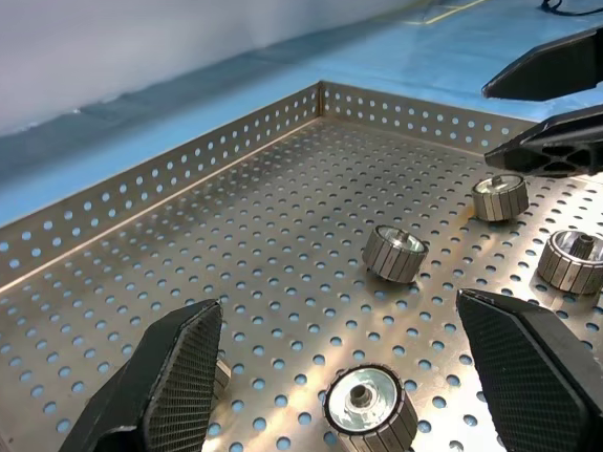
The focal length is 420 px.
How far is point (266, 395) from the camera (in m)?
0.207
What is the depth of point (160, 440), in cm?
6.5
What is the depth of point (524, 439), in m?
0.075
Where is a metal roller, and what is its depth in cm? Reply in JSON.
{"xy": [367, 406], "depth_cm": 17.2}
